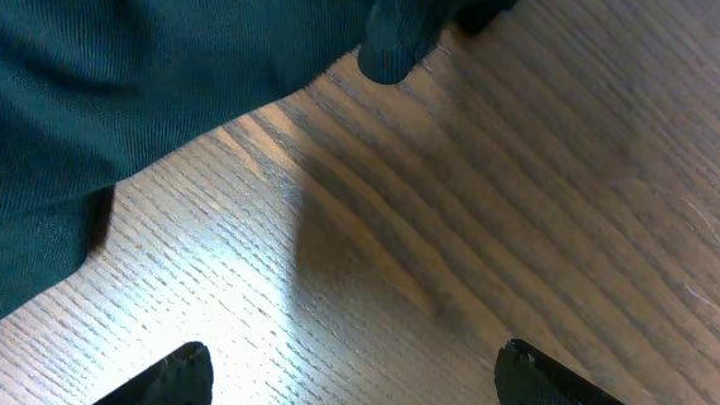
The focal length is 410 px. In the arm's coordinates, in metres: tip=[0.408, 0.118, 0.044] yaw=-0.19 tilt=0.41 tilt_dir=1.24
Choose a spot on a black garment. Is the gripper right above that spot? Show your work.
Black garment: pixel (98, 72)
Where the gripper would land: (344, 303)
Error right in the image ~ -0.073 m
Error up in the image ~ 0.074 m
Image right, in the arm's axes = (cos(yaw), sin(yaw)) = (cos(-0.19), sin(-0.19)) = (0.982, -0.189)
Image up, in the arm's axes = (-sin(yaw), cos(yaw)) = (0.189, 0.982)
Move = error right * image right + error up * image up = -0.073 * (0.982, -0.189) + 0.074 * (0.189, 0.982) = (-0.058, 0.086) m
Target = tip + move = (0.408, 0.118) + (-0.058, 0.086) = (0.350, 0.204) m
Length of the move = sqrt((-0.058)**2 + 0.086**2) = 0.104 m
Lined up (within 0.02 m)? 0.104 >= 0.02, so no
